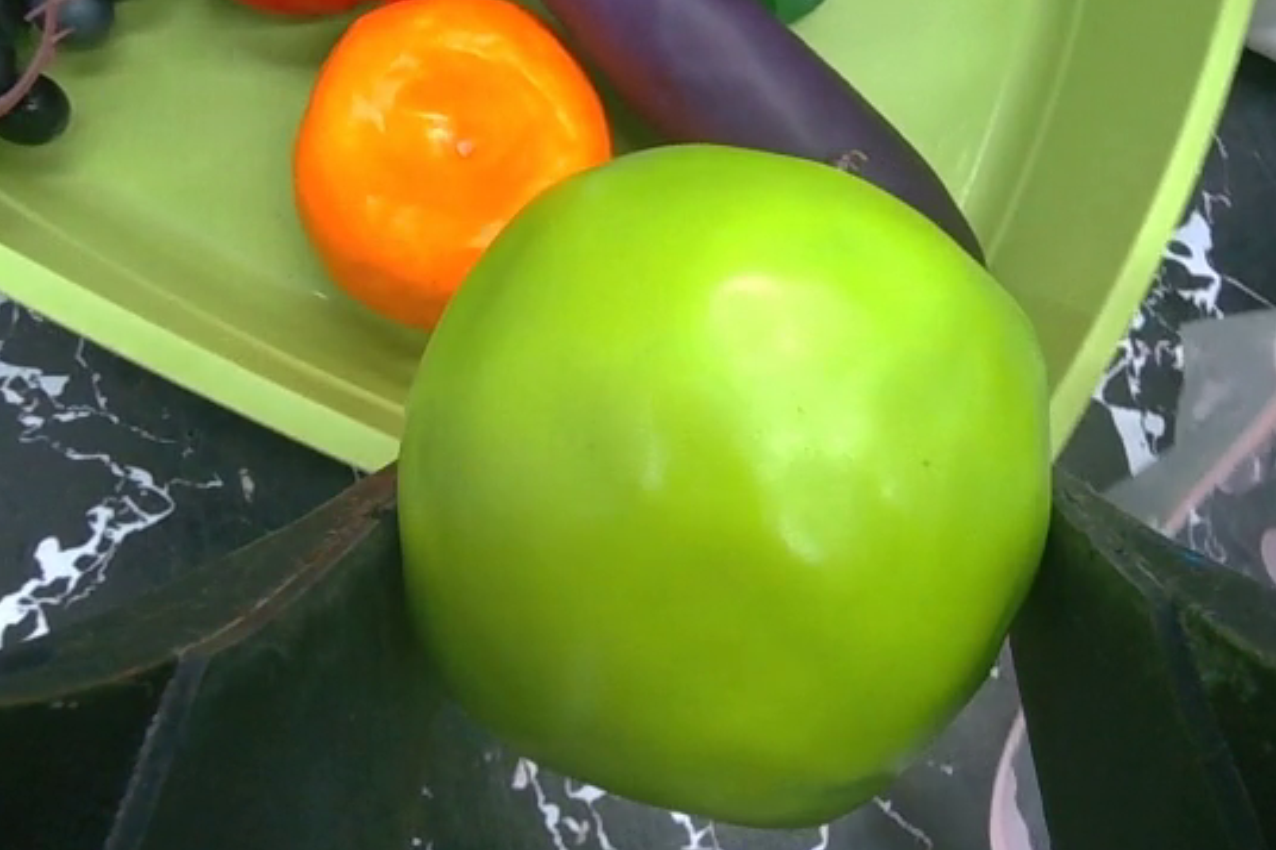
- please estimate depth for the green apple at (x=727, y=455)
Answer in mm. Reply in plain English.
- The green apple at (x=727, y=455) appears at a camera distance of 93 mm.
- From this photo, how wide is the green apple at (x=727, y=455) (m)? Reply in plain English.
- The estimated width of the green apple at (x=727, y=455) is 0.069 m.
